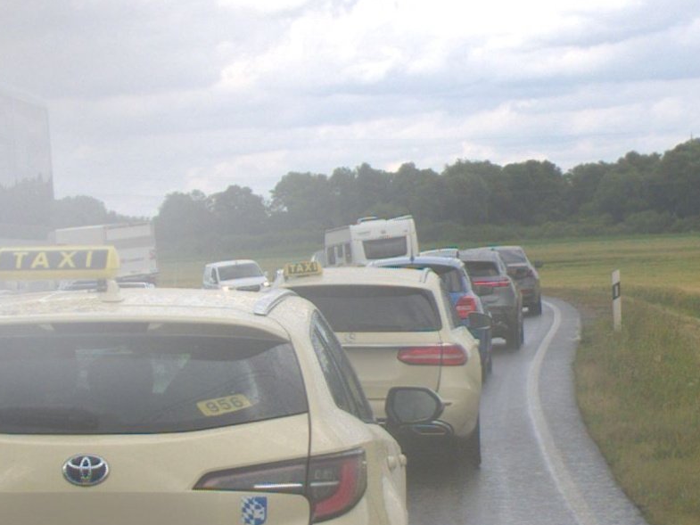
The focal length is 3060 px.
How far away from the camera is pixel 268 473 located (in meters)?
8.31

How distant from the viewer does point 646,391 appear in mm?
31750

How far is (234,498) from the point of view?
327 inches

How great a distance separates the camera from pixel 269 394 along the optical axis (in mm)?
9035

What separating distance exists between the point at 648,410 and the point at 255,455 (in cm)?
2050

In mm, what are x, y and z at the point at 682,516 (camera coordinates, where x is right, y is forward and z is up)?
(1996, 18387, -1513)

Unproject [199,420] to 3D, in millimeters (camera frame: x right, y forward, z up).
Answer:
(-507, 10230, -524)

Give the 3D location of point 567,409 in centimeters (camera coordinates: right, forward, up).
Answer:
(213, 2993, -143)

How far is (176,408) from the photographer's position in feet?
33.6

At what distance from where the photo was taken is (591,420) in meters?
28.1

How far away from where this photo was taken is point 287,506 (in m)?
8.32

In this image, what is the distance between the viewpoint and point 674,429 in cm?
2561

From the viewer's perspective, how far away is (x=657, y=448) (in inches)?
916
